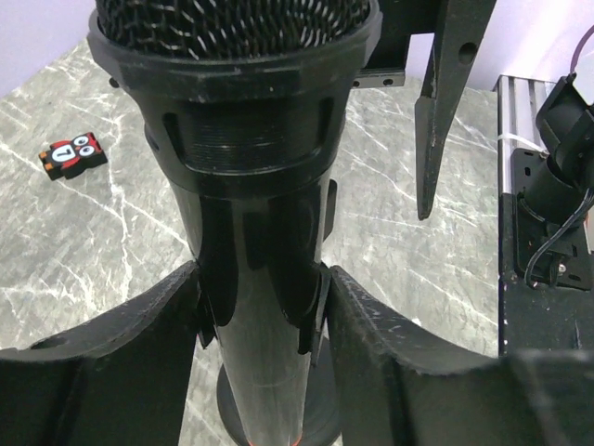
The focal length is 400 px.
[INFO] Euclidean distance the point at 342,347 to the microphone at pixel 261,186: 4.9 centimetres
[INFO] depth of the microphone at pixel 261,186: 8.2 centimetres
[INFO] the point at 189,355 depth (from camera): 11.9 centimetres
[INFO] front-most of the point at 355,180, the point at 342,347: the point at 342,347
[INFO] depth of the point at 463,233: 44.4 centimetres
